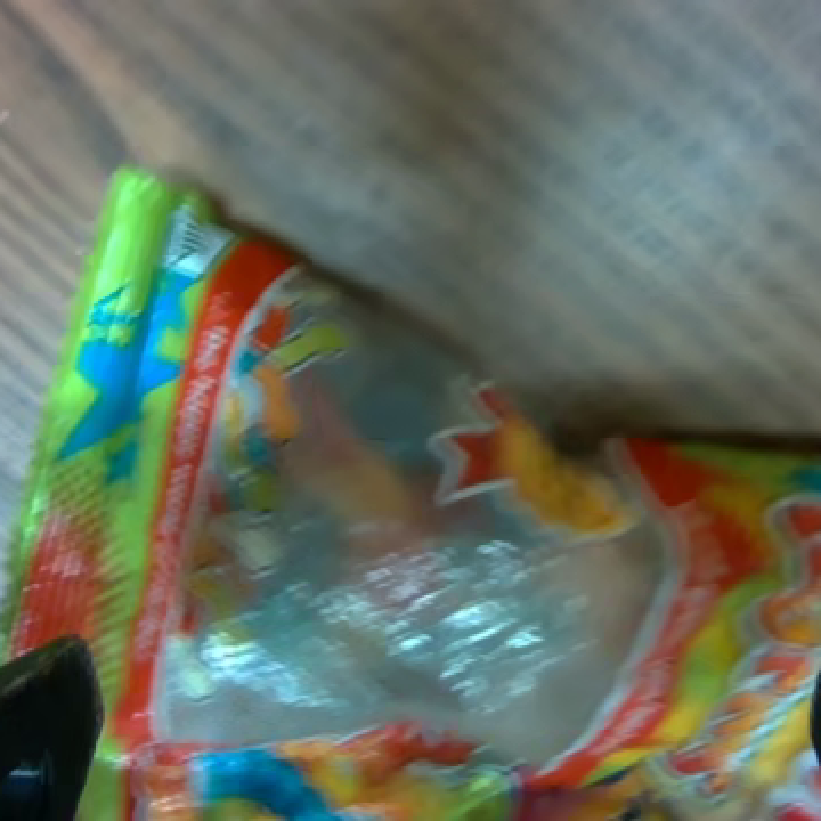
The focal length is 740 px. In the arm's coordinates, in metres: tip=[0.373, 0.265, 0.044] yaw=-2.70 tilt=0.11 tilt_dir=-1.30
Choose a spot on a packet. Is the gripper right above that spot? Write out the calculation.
Packet: at (425, 619)
Spot straight below the gripper: (448, 549)
Error right in the picture: about -0.004 m
Error up in the picture: about -0.013 m
Picture right, in the arm's axes = (cos(yaw), sin(yaw)) = (cos(-2.70), sin(-2.70)) = (-0.904, -0.427)
Picture up, in the arm's axes = (-sin(yaw), cos(yaw)) = (0.427, -0.904)
Move = error right * picture right + error up * picture up = -0.004 * (-0.904, -0.427) + (-0.013) * (0.427, -0.904) = (-0.002, 0.013) m
Goal = tip + move = (0.373, 0.265) + (-0.002, 0.013) = (0.371, 0.278) m
Length of the move = sqrt((-0.002)^2 + 0.013^2) = 0.013 m
Lined up (within 0.02 m)? 0.013 < 0.02, so yes
